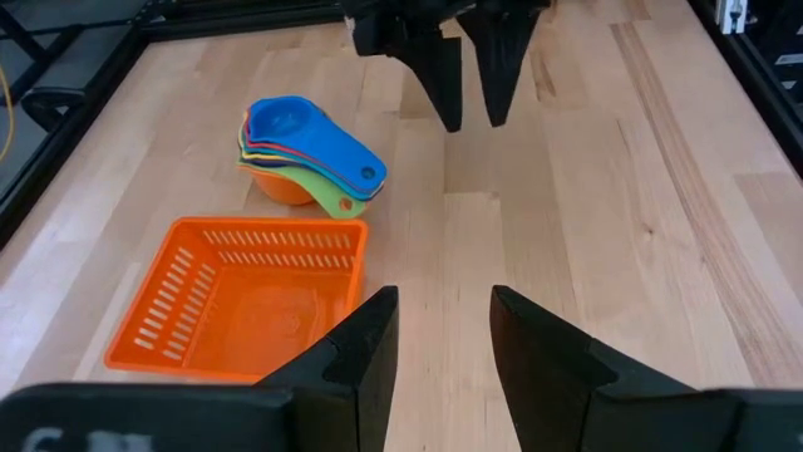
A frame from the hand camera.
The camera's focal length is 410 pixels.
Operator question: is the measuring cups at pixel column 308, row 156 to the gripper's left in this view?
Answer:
Yep
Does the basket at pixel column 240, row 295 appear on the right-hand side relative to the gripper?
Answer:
Nope
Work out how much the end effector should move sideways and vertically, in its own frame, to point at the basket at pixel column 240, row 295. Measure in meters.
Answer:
left by 0.143, down by 0.105
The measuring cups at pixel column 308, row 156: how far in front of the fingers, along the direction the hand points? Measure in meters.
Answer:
0.217
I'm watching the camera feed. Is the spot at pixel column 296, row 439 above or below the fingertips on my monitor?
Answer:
Below
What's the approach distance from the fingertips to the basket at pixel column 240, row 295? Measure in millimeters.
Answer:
191
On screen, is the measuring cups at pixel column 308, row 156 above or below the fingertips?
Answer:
Above
